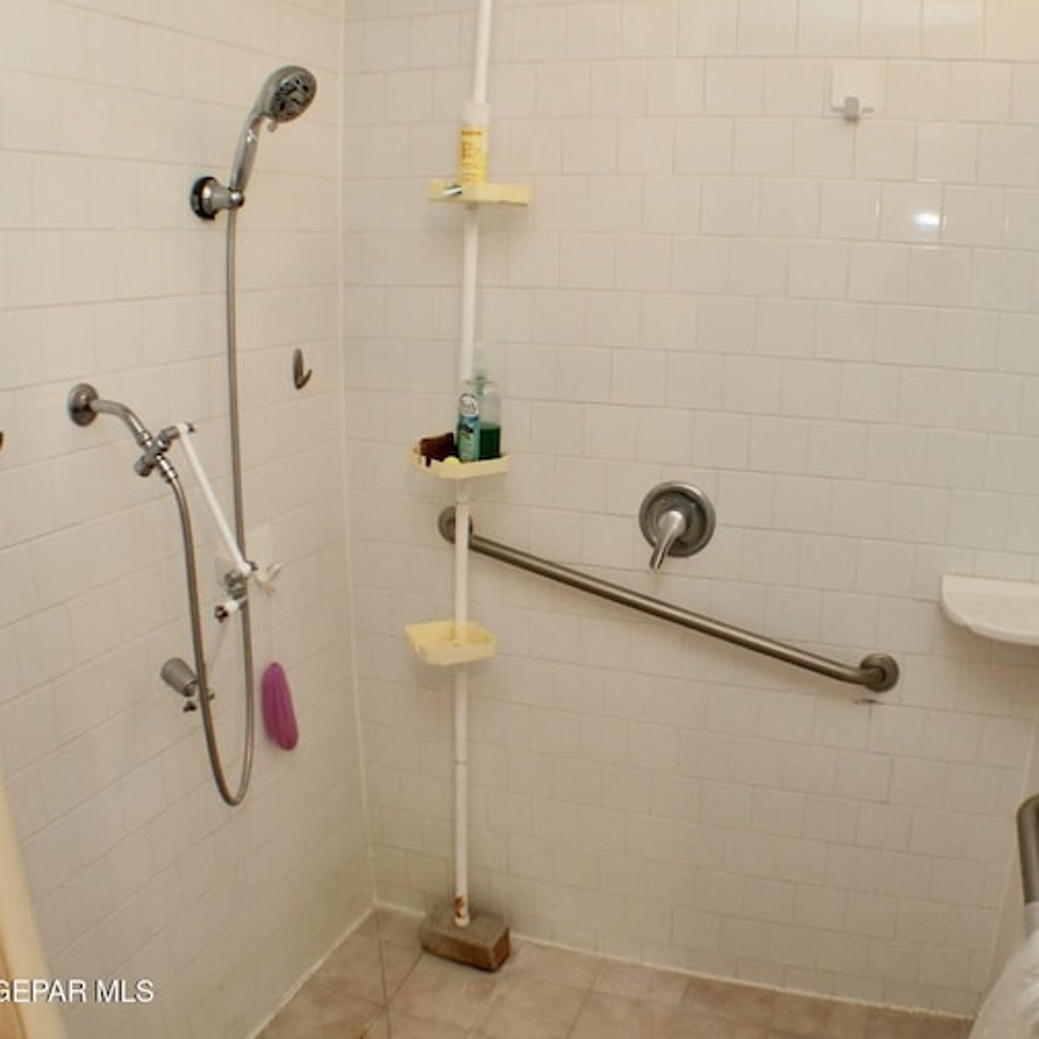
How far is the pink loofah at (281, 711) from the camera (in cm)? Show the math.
Endpoints: (270, 662), (285, 751)
Physical span ≈ 17.7 cm
Apparent span = √((285 - 270)² + (751 - 662)²) = 90 px
Focal length ≈ 990 px
Distance = focal length · physical span / apparent span = 990 · 17.7 / 90 = 194.7 cm
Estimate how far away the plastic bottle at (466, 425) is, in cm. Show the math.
Endpoints: (470, 378), (466, 463)
Physical span ≈ 16.0 cm
Apparent span = √((470 - 466)² + (463 - 378)²) = 85 px
Distance = focal length · physical span / apparent span = 990 · 16.0 / 85 = 186.4 cm
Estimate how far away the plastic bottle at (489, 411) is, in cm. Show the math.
Endpoints: (486, 374), (491, 460)
Physical span ≈ 16.7 cm
Apparent span = √((491 - 486)² + (460 - 374)²) = 86 px
Distance = focal length · physical span / apparent span = 990 · 16.7 / 86 = 192.2 cm
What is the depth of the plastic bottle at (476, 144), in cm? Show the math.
Endpoints: (475, 101), (472, 185)
Physical span ≈ 15.1 cm
Apparent span = √((475 - 472)² + (185 - 101)²) = 84 px
Distance = focal length · physical span / apparent span = 990 · 15.1 / 84 = 178.0 cm
